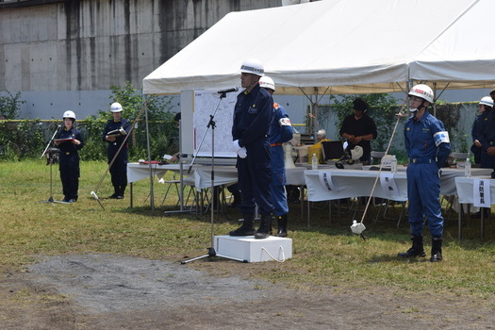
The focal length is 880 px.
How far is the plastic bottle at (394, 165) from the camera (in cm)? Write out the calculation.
Edges: (394, 155), (394, 173)
Physical size across the view ≈ 23.0 cm
Size in pixels = 173 - 155 = 18 px
Depth = focal length × physical size / size in pixels = 880 × 23.0 / 18 = 1124.4 cm
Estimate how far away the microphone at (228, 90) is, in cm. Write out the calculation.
Edges: (217, 92), (239, 89)
Physical size across the view ≈ 23.3 cm
Size in pixels = √((239 - 217)² + (92 - 89)²) = 22 px
Depth = focal length × physical size / size in pixels = 880 × 23.3 / 22 = 932.0 cm
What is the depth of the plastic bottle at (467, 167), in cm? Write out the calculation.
Edges: (467, 157), (467, 176)
Physical size across the view ≈ 23.1 cm
Size in pixels = 176 - 157 = 19 px
Depth = focal length × physical size / size in pixels = 880 × 23.1 / 19 = 1069.9 cm
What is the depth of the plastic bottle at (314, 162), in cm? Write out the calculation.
Edges: (314, 153), (314, 169)
Physical size across the view ≈ 23.4 cm
Size in pixels = 169 - 153 = 16 px
Depth = focal length × physical size / size in pixels = 880 × 23.4 / 16 = 1287.0 cm
